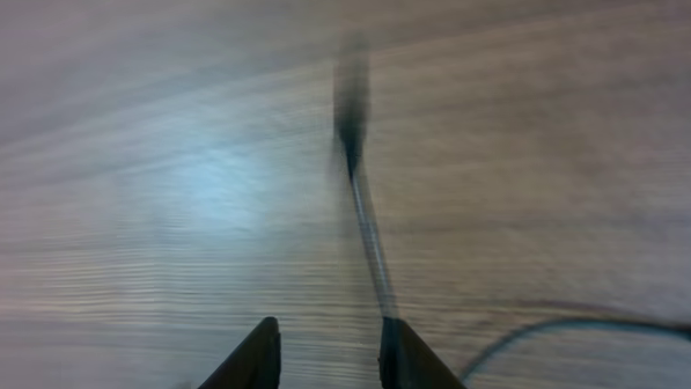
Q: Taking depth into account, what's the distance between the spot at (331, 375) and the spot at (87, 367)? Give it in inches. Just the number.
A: 7.1
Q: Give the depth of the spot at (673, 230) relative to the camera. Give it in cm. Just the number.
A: 16.1
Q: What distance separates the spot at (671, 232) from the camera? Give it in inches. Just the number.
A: 6.4
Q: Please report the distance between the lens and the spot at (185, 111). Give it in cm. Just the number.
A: 24.1
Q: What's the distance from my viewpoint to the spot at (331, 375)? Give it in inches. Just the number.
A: 7.9
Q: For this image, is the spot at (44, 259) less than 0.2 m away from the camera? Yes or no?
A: No
